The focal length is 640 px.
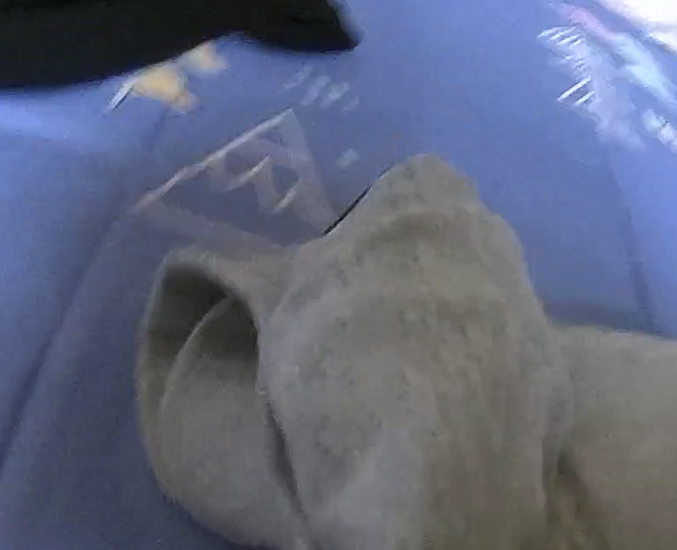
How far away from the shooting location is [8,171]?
202mm

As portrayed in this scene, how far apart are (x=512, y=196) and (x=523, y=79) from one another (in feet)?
0.502

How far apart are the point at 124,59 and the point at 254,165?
0.081 m

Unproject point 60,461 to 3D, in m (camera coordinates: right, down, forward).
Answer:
(-0.072, 0.044, 0.148)

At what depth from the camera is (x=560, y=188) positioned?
34.7 centimetres

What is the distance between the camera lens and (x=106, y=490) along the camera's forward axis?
0.148 metres

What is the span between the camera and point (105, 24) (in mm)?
256

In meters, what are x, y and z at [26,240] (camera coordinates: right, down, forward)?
(-0.099, -0.015, 0.188)

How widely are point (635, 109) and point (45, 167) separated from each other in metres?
0.474

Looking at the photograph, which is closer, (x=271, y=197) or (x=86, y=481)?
(x=86, y=481)

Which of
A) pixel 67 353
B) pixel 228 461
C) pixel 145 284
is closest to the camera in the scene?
pixel 228 461

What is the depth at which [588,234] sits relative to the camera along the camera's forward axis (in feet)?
1.081

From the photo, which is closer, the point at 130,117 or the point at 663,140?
the point at 130,117

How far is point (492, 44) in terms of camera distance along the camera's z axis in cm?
44.4

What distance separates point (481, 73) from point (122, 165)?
0.261 meters

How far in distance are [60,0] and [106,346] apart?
0.170 meters

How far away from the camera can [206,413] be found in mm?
144

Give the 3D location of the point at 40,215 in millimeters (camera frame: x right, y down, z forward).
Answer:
(-98, -23, 196)

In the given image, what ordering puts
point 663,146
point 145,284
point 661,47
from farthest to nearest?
point 661,47 > point 663,146 > point 145,284

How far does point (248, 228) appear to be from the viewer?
0.754 feet

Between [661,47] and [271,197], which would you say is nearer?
[271,197]

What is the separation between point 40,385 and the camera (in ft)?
0.523

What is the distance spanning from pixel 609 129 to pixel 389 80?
0.200 m
